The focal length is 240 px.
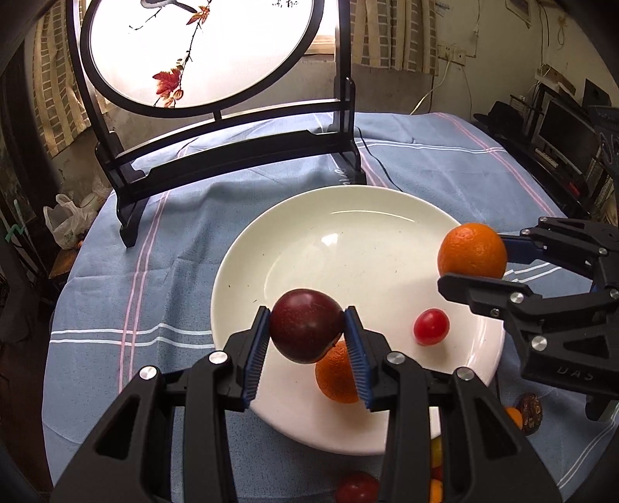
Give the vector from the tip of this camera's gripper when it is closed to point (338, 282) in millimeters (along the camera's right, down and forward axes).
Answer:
(30, -9, 86)

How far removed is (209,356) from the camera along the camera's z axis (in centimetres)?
7.5

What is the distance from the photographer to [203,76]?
20.6 cm

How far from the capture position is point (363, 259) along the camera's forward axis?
232 mm

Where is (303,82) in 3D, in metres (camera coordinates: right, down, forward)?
(-0.010, -0.699, 0.781)

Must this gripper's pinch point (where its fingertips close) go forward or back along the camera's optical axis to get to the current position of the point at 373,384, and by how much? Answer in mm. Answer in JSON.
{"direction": "back", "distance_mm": 62}

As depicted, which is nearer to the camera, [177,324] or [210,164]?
[177,324]

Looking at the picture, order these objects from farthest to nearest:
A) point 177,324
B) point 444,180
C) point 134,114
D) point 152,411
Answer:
1. point 134,114
2. point 444,180
3. point 177,324
4. point 152,411

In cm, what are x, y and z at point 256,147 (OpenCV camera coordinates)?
(-6.9, -14.7, 30.0)

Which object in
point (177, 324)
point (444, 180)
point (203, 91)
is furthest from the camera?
point (444, 180)

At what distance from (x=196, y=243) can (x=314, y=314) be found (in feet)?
0.644

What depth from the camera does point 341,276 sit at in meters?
0.221

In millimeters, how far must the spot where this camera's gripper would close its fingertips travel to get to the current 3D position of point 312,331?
26

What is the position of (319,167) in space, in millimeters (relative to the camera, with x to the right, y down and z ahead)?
(21, -134, 350)

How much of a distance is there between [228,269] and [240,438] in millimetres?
145

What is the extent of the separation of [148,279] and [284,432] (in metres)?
0.218

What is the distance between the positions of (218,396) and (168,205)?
0.329 metres

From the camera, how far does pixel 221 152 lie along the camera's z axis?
11.52 inches

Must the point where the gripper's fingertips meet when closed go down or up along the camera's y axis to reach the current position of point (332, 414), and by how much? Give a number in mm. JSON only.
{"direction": "down", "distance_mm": 79}

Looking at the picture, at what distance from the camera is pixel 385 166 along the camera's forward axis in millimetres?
349

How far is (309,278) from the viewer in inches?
8.73

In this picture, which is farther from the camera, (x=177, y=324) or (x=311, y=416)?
(x=177, y=324)

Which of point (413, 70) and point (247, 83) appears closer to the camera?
point (247, 83)

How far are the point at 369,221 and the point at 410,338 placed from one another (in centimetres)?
13.5

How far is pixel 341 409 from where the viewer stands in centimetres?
14.4

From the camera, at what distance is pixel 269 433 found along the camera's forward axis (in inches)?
5.50

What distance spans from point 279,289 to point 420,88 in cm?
112.1
